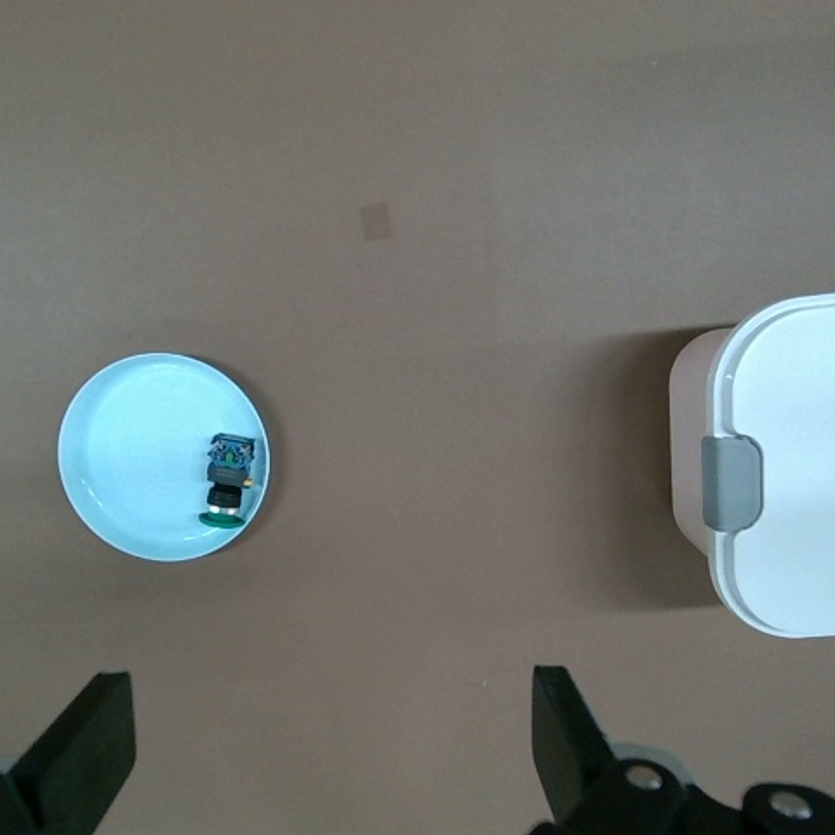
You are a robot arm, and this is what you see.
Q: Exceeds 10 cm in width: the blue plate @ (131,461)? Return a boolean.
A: true
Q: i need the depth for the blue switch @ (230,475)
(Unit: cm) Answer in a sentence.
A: From the viewpoint of this photo, the blue switch @ (230,475) is 57.6 cm away.
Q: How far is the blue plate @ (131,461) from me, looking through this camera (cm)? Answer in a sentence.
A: The blue plate @ (131,461) has a depth from the camera of 60.2 cm.
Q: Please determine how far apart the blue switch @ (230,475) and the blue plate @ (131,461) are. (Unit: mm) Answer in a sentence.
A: The estimated distance from the blue plate @ (131,461) to the blue switch @ (230,475) is 99 mm.
